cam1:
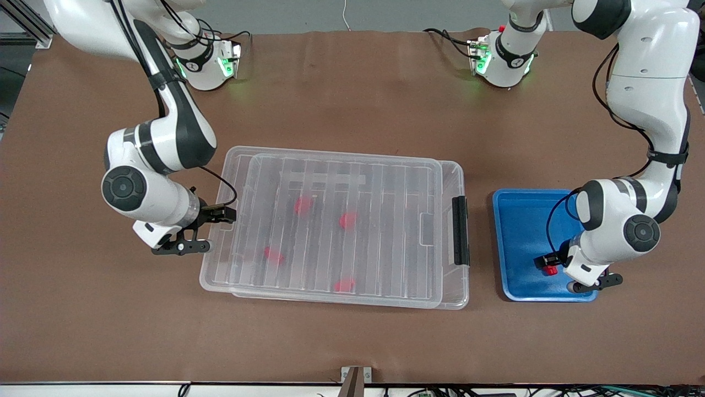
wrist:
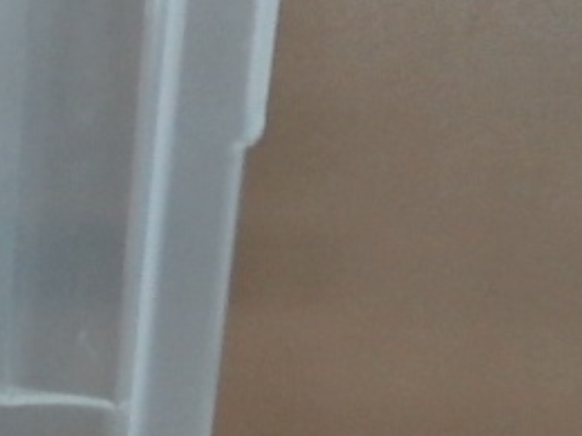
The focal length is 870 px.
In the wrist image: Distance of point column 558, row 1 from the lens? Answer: Seen from the camera, point column 558, row 1 lies at a depth of 31.1 centimetres.
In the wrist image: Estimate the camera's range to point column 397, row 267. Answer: The distance between the camera and point column 397, row 267 comes out to 33.7 centimetres.
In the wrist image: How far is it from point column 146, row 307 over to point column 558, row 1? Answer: The distance of point column 146, row 307 from point column 558, row 1 is about 21.5 centimetres.
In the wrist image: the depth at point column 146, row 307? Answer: The z-distance from the camera to point column 146, row 307 is 16.0 centimetres.
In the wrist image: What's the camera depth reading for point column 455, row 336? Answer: The estimated depth of point column 455, row 336 from the camera is 34.7 centimetres.
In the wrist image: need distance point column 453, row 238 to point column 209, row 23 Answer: The direct distance between point column 453, row 238 and point column 209, row 23 works out to 21.0 centimetres.
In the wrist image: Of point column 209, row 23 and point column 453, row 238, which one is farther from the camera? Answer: Out of point column 453, row 238 and point column 209, row 23, the one further from the camera is point column 453, row 238.
